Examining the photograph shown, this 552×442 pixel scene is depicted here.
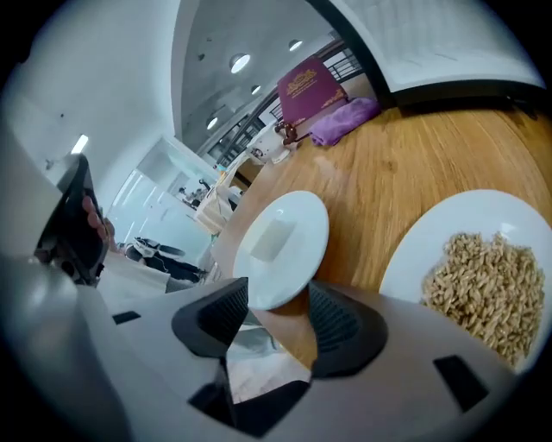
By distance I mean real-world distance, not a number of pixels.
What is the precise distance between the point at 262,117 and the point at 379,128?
4.806 ft

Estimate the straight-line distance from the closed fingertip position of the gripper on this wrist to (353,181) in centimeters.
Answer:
14.0

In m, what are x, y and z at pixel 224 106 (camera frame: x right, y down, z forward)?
(-1.855, -4.020, 3.741)

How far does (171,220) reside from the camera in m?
2.544

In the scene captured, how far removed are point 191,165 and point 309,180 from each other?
3721 mm

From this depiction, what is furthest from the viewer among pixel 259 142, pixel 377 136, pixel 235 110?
pixel 235 110

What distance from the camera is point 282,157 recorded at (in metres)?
0.332

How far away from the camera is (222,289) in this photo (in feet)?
0.233

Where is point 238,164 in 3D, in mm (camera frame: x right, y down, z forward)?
(-350, -495, 1162)

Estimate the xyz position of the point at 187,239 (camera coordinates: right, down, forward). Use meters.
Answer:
(-2.125, 0.556, 2.779)

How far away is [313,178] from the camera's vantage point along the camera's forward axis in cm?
19.6

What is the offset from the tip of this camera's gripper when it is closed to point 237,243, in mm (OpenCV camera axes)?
(-68, 1, 144)

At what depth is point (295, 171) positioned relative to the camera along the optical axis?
24.9 centimetres

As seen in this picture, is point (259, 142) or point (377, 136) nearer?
point (377, 136)

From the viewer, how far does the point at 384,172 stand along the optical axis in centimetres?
11.2

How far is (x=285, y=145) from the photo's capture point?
308 mm

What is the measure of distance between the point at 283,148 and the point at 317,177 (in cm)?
17.8

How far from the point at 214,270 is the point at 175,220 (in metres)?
1.621

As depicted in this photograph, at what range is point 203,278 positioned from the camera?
2131 mm

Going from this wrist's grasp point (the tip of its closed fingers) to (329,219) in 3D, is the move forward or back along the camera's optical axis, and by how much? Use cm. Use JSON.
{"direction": "forward", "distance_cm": 2.8}

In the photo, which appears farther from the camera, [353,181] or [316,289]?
[353,181]

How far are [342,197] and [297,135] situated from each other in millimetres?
231

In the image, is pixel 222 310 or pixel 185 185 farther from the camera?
pixel 185 185

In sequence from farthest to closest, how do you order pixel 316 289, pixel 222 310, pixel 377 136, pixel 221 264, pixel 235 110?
pixel 235 110, pixel 221 264, pixel 377 136, pixel 316 289, pixel 222 310

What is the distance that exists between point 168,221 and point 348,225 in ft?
11.448

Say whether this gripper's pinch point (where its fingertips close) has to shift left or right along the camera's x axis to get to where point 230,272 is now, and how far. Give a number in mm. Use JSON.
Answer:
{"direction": "left", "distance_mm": 71}

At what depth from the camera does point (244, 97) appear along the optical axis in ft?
12.785
